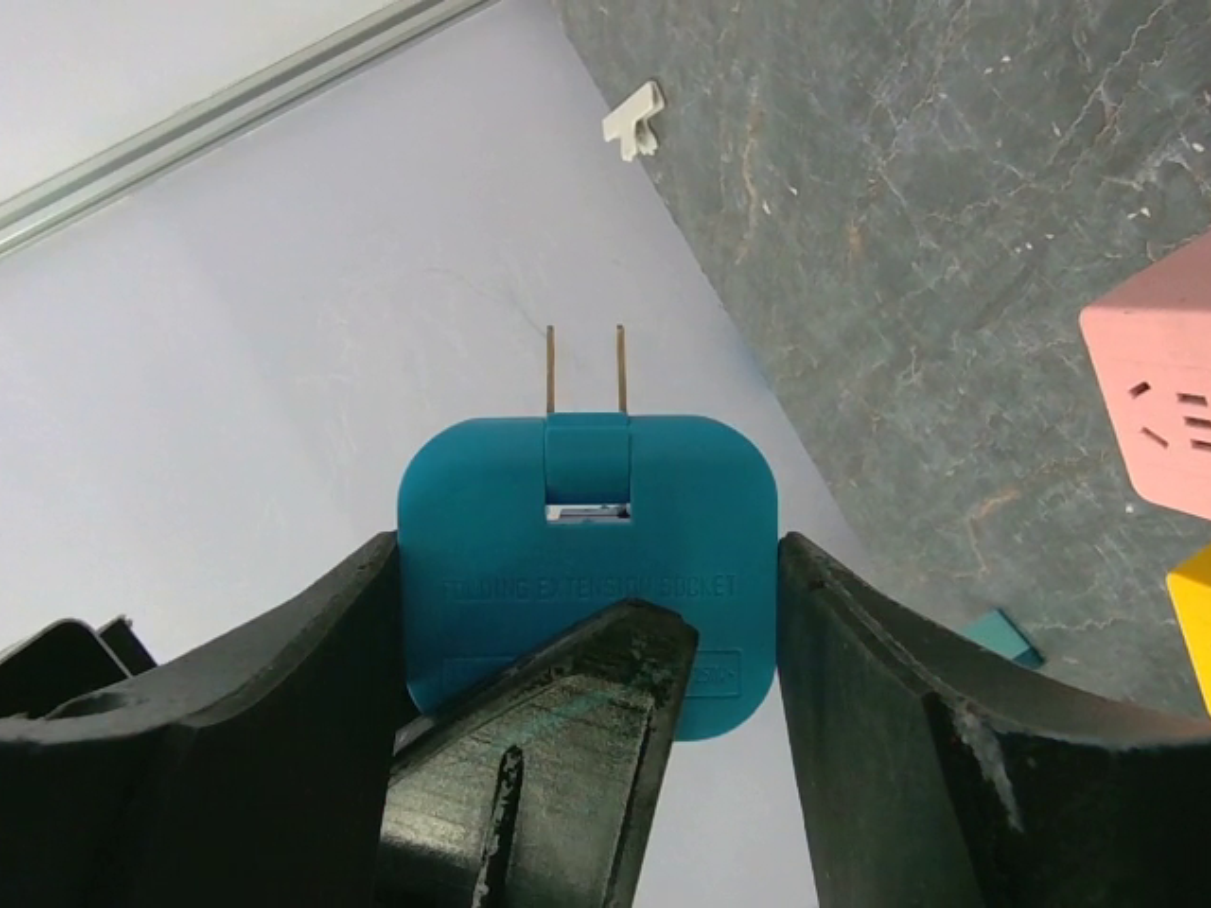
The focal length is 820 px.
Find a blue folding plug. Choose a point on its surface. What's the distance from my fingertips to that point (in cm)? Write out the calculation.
Where the fingertips would meet: at (594, 549), depth ≈ 15.0 cm
Blue folding plug: at (570, 511), depth ≈ 13.3 cm
Ahead = object depth − fingertip depth = 13.3 − 15.0 = -1.7 cm
Right of the fingertips ≈ -0.4 cm
Down from the fingertips ≈ -0.8 cm
Total distance = √(ahead² + right² + down²) = √((-1.7)² + (-0.4)² + (-0.8)²) = 1.9 cm
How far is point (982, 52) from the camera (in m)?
0.306
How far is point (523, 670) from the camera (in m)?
0.127
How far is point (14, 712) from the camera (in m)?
0.182
